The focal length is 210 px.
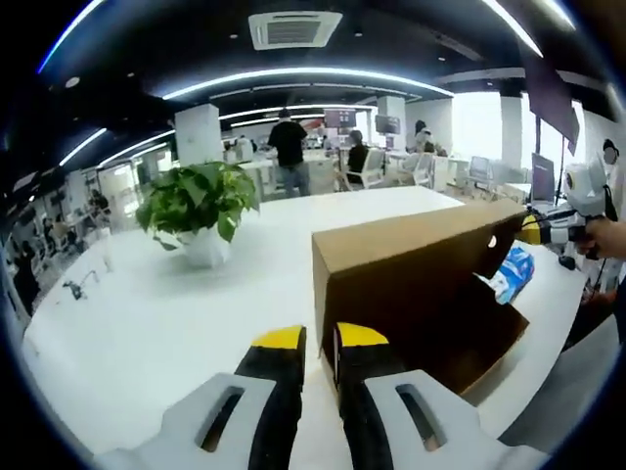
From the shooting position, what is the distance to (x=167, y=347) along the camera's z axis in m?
0.275

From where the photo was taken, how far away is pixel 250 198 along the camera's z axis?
57.9cm

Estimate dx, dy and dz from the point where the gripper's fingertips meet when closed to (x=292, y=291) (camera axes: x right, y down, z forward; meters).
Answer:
(-0.058, 0.076, 0.314)

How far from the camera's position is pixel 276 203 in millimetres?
1039

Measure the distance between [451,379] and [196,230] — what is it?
605 millimetres

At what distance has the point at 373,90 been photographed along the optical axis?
4860 millimetres

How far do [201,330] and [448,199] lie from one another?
121.5cm

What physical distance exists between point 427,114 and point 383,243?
21.340 ft

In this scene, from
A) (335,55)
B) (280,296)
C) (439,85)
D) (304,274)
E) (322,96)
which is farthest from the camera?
(322,96)

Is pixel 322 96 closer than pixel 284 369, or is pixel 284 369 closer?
pixel 284 369

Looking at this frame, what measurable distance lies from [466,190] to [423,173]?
1912mm

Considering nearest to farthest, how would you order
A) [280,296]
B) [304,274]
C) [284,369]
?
1. [284,369]
2. [280,296]
3. [304,274]

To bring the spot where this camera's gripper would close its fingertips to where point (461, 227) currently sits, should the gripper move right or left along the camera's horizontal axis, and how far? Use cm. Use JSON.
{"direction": "right", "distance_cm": 11.8}

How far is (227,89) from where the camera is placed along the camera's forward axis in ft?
12.274

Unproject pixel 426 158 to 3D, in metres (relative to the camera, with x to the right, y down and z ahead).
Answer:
(1.643, -1.162, 2.747)

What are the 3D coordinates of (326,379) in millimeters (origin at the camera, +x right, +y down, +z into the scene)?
(8, 214, 248)

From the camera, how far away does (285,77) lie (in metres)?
3.795

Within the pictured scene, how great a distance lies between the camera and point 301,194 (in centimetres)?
297.0

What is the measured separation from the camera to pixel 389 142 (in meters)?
3.566

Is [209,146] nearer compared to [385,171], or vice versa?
[385,171]

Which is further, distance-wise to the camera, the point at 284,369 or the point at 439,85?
the point at 439,85

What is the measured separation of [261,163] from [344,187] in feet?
4.769

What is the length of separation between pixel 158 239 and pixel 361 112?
21.921 feet

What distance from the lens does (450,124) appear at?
4.117 m

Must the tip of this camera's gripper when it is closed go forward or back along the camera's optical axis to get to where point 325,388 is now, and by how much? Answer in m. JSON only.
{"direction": "forward", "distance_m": 0.110}

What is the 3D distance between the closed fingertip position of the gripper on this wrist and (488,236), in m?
0.282

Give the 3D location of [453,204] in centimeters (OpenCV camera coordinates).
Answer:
(69.1, -15.2, 91.0)
